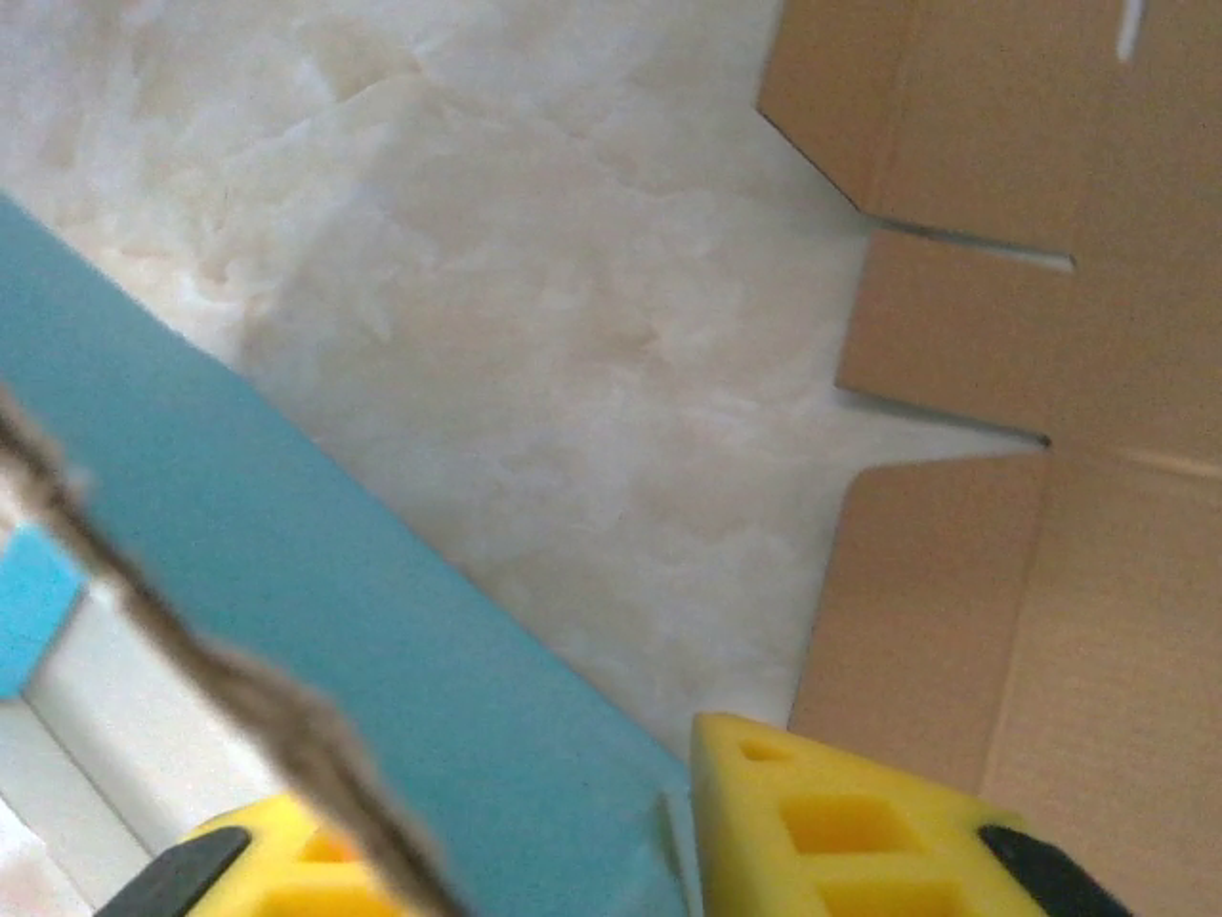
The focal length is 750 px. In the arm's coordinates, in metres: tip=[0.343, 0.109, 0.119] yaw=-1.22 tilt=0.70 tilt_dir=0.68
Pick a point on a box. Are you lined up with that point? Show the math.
Box: at (1016, 648)
Spot straight below the gripper: (721, 685)
Offset right in the picture ≈ 0.071 m
Offset up in the picture ≈ 0.009 m
Picture right, in the arm's axes = (cos(yaw), sin(yaw)) = (cos(-1.22), sin(-1.22)) = (0.344, -0.939)
Picture up, in the arm's axes = (-sin(yaw), cos(yaw)) = (0.939, 0.344)
Move = offset right · picture right + offset up · picture up = 0.071 · (0.344, -0.939) + 0.009 · (0.939, 0.344) = (0.033, -0.064) m
New position = tip + move = (0.343, 0.109) + (0.033, -0.064) = (0.376, 0.045) m
Length of the move = √(0.033² + (-0.064)²) = 0.072 m
Lined up (within 0.02 m)? 0.072 ≥ 0.02, so no
